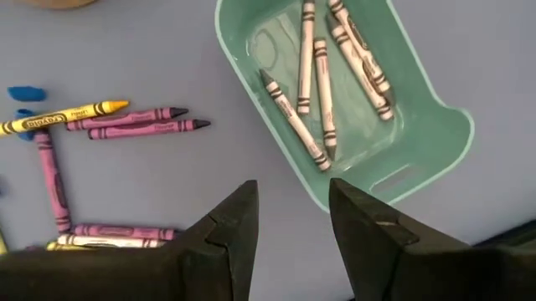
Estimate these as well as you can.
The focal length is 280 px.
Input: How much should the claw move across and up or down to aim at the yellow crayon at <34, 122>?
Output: Correction is 18.0 centimetres left and 0.5 centimetres up.
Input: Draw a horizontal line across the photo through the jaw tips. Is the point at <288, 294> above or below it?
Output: In the photo, the point at <288, 294> is below the jaw tips.
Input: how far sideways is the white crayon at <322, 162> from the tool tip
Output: Best guess: 3.2 centimetres right.
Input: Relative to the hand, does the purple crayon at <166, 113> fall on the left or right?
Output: Left, no doubt.
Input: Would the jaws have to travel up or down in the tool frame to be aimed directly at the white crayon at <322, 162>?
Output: The gripper should go down.
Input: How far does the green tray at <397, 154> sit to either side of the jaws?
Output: About 8.5 centimetres right, I think.
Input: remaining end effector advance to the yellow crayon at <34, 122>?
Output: Roughly 9.8 centimetres.
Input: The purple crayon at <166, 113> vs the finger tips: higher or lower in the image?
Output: In the image, the purple crayon at <166, 113> appears higher than the finger tips.
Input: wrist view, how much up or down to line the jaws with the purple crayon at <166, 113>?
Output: Should be 0.9 centimetres up.
